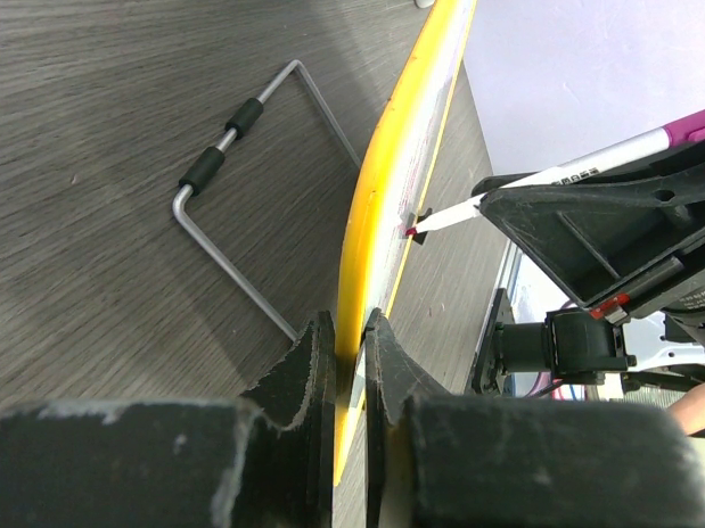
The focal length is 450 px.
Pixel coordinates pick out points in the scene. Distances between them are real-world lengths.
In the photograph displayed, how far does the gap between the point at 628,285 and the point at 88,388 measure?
0.800ft

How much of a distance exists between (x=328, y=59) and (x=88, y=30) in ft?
0.61

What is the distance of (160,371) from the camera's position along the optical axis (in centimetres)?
18.4

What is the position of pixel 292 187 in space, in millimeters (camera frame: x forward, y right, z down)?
(275, -37, -47)

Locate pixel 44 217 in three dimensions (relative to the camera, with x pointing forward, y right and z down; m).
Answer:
(0.156, -0.108, -0.016)

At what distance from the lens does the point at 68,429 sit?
33 mm

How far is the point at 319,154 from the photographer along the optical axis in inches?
12.04

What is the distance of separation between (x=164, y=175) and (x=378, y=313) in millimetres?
125

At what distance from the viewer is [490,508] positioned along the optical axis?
0.03m

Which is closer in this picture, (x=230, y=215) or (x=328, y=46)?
(x=230, y=215)

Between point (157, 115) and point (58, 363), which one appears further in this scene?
point (157, 115)

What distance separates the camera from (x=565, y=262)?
0.23 metres

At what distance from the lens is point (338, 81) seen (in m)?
0.34

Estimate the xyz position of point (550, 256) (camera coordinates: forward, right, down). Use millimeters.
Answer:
(231, 103, -4)

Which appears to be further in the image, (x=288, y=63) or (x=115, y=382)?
(x=288, y=63)

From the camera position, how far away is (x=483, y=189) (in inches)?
8.91

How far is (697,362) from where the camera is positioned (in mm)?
458

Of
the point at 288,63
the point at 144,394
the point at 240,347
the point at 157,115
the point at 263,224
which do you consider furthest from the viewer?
the point at 288,63

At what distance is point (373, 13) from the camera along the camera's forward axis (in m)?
0.41

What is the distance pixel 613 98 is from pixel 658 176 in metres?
0.53

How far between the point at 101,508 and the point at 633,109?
0.78 m

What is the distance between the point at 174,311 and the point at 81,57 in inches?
4.24

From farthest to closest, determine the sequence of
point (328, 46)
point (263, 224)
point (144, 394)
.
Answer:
point (328, 46)
point (263, 224)
point (144, 394)
